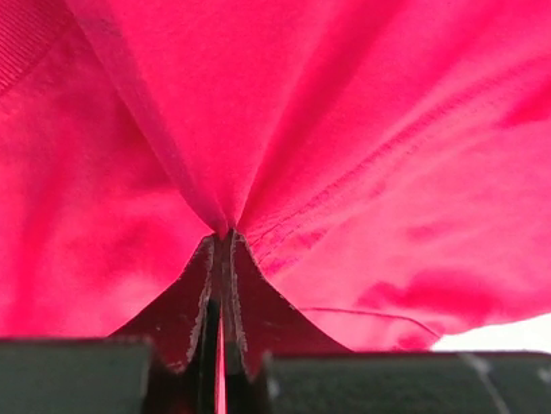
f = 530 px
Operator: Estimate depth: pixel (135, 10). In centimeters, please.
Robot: 12.6 cm
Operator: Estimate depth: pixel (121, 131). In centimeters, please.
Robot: 14.3 cm
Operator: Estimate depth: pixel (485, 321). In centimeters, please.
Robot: 28.5 cm
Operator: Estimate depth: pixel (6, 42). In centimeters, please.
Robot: 11.5 cm
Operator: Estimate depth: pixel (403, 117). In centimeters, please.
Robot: 16.9 cm
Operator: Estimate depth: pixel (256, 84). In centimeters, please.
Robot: 14.7 cm
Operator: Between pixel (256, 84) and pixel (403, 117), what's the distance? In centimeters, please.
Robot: 5.1 cm
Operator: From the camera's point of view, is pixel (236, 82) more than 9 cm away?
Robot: Yes
